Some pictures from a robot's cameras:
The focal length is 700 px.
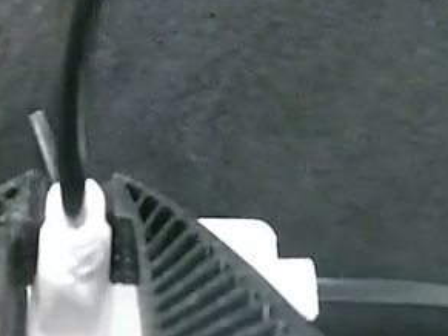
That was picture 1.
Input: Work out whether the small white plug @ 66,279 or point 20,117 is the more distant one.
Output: Point 20,117 sits farther back.
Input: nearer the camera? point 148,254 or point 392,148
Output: Point 148,254, I think.
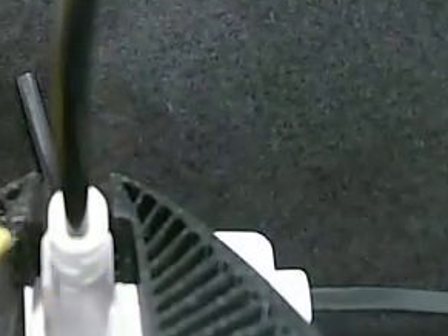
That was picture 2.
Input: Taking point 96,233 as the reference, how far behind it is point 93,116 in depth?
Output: Something like 4.7 cm.
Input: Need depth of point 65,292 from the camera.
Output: Roughly 12.0 cm.
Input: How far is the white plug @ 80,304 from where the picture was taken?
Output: It's 12.2 cm away.
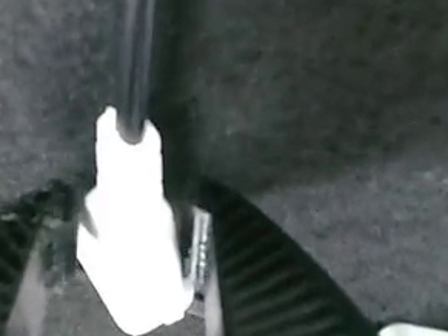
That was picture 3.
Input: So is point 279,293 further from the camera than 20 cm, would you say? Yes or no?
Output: no
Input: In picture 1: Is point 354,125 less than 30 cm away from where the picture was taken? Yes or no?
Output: yes
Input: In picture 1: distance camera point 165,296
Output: Estimated at 10.0 cm.
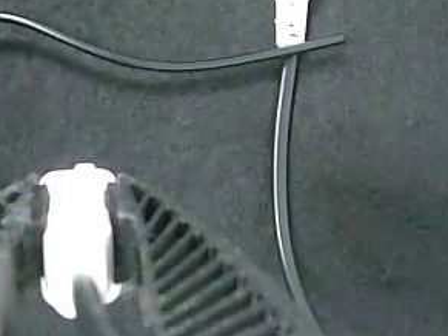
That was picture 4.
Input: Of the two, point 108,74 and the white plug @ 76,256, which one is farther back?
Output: Farther: point 108,74
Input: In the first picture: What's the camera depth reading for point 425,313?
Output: 16.3 cm.
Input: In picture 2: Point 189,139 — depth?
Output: 16.8 cm, roughly.
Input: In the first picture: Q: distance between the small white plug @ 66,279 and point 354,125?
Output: 8.3 cm
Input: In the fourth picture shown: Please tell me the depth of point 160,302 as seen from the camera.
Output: I'd estimate 10.2 cm.
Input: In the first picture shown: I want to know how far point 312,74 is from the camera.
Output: It's roughly 17.2 cm from the lens.
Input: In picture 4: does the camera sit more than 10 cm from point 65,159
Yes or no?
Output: yes
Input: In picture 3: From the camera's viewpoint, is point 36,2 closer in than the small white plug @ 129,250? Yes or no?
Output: yes
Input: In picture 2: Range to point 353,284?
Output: Roughly 16.9 cm from the viewpoint.
